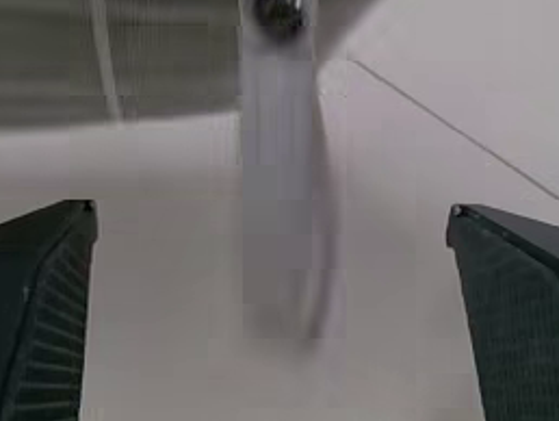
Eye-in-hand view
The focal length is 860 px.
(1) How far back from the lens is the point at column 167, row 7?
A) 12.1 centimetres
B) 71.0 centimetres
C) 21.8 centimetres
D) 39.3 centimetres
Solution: A)
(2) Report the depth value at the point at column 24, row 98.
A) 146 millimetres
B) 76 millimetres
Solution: A)
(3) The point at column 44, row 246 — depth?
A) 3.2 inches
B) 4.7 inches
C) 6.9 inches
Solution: A)
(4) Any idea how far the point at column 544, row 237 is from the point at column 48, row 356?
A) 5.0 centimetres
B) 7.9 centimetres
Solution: A)
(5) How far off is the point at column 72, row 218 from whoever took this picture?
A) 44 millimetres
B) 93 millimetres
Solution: B)
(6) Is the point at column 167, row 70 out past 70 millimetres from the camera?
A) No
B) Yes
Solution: B)
